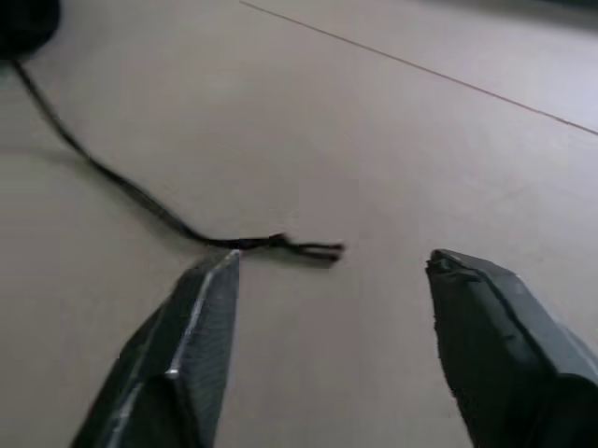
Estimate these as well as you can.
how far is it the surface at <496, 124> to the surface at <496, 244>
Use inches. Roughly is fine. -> Approximately 4 inches
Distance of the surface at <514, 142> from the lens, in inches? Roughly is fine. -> Approximately 8 inches
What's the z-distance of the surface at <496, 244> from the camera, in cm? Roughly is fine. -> Approximately 16 centimeters
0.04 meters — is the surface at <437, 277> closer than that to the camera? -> No
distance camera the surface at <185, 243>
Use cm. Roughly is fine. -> Approximately 16 centimeters
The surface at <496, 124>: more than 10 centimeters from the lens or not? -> Yes
